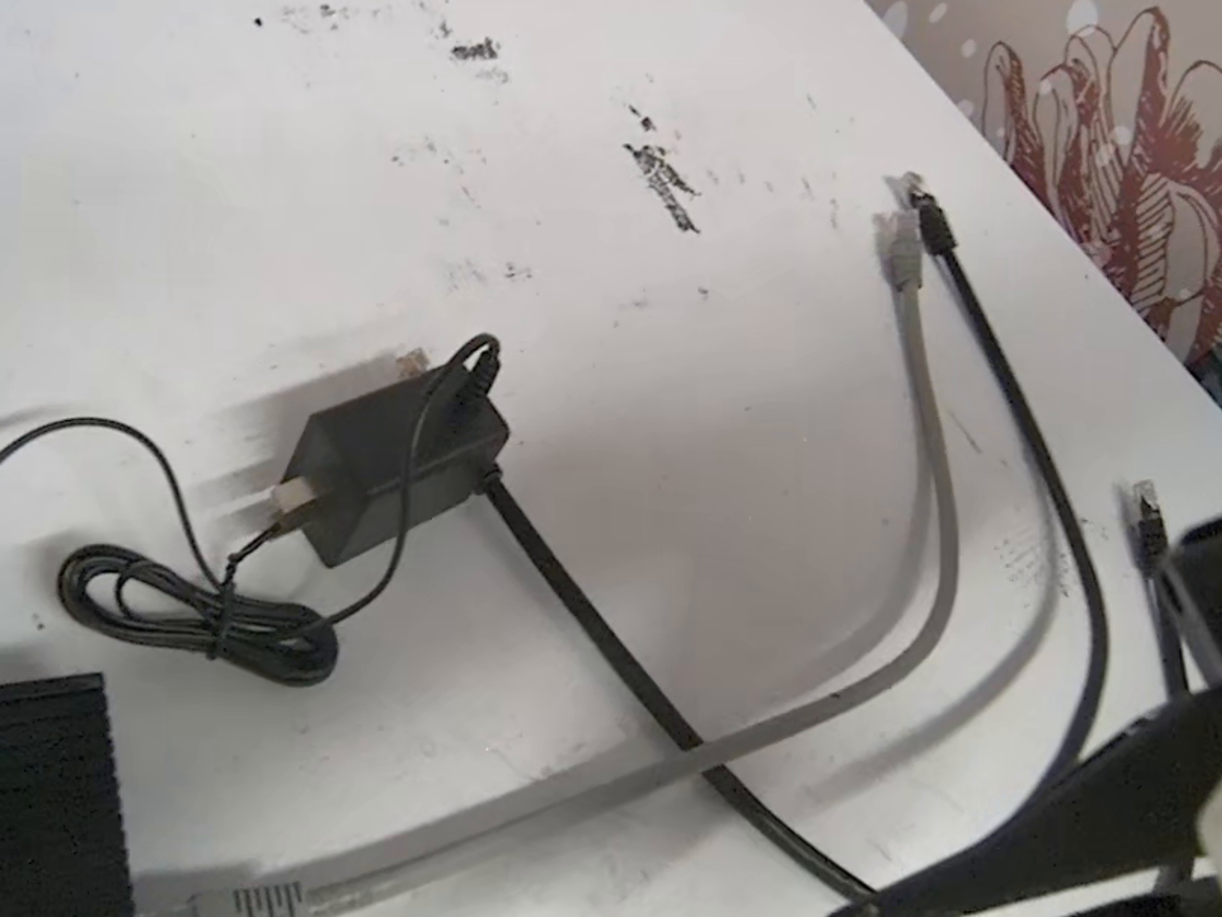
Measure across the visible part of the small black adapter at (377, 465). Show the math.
Physical size: about 5.3 cm
Endpoints: (309, 497), (496, 412)
Apparent size = sqrt((496 - 309)^2 + (497 - 412)^2) = 205 px
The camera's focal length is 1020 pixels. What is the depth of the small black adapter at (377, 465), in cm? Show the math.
Distance from the camera = focal length * physical size / apparent size = 1020 * 5.3 / 205 = 26.4 cm
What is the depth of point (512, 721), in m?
0.26
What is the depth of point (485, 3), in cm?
43.7
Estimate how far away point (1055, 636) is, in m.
0.38
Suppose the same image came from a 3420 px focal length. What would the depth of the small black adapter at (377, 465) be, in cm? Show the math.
Distance from the camera = focal length * physical size / apparent size = 3420 * 5.3 / 205 = 88.4 cm
